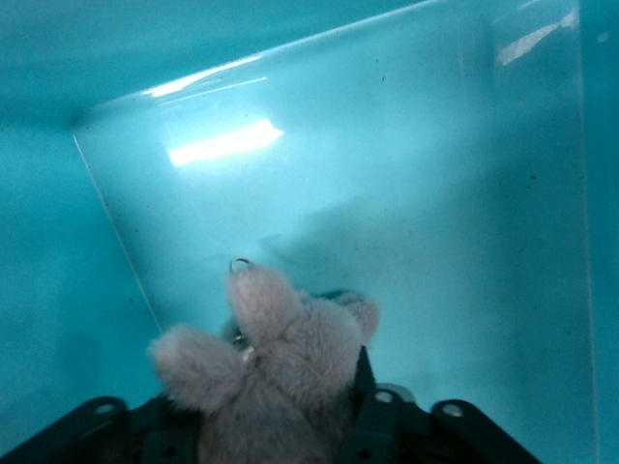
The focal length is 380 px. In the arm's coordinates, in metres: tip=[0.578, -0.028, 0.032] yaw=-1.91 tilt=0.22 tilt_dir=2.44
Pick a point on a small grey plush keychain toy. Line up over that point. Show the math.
Small grey plush keychain toy: at (276, 359)
Where the gripper would land: (298, 333)
Error right in the image ≈ 0.001 m
Error up in the image ≈ 0.029 m, after correcting for the viewing angle (in raw pixels, the point is below the landing spot)
Image right, in the arm's axes = (cos(yaw), sin(yaw)) = (cos(-1.91), sin(-1.91)) = (-0.333, -0.943)
Image up, in the arm's axes = (-sin(yaw), cos(yaw)) = (0.943, -0.333)
Move = error right × image right + error up × image up = 0.001 × (-0.333, -0.943) + 0.029 × (0.943, -0.333) = (0.027, -0.011) m
Target = tip + move = (0.578, -0.028) + (0.027, -0.011) = (0.605, -0.039) m
Length of the move = √(0.027² + (-0.011)²) = 0.029 m
Already lined up (within 0.02 m)? 0.029 ≥ 0.02, so no
